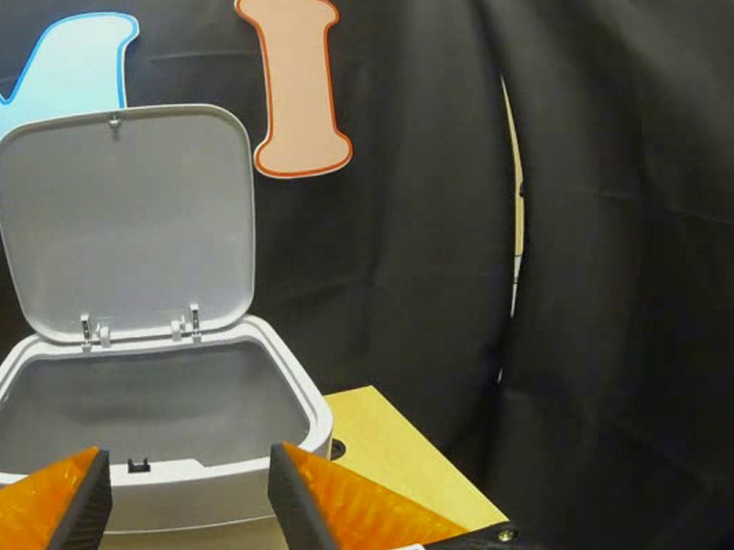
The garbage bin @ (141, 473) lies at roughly 6.2 inches from the camera.
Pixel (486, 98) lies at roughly 24.3 inches from the camera.
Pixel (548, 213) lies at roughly 23.4 inches from the camera.
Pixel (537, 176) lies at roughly 23.4 inches from the camera.
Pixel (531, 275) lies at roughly 25.0 inches from the camera.
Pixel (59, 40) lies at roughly 13.9 inches from the camera.
